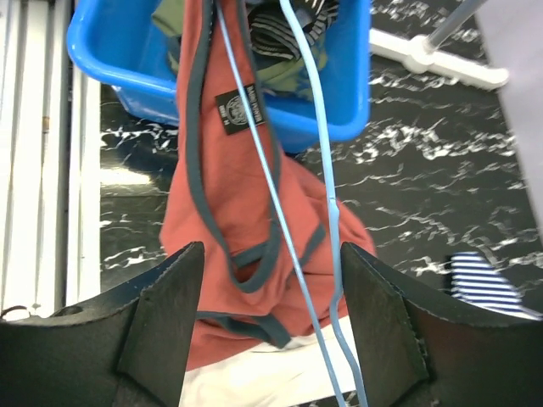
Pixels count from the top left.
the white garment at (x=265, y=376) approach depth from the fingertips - 15 millimetres
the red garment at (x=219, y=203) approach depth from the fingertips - 139 millimetres
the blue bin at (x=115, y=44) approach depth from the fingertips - 291 millimetres
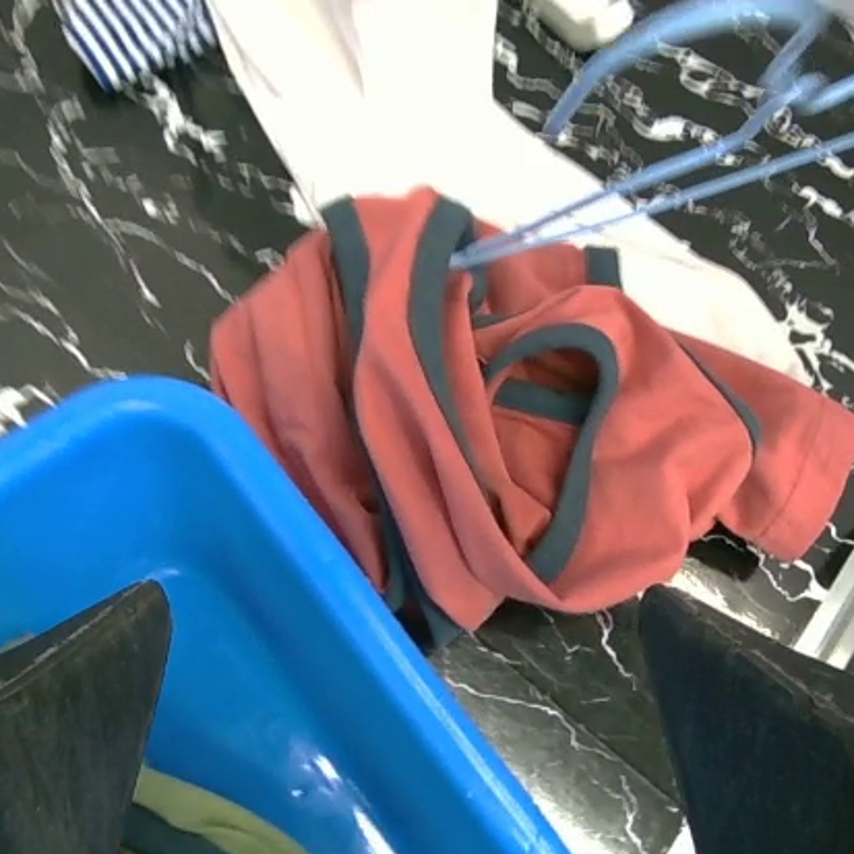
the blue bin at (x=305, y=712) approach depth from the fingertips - 84 millimetres
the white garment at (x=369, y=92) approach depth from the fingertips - 374 millimetres
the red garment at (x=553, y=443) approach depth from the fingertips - 176 millimetres
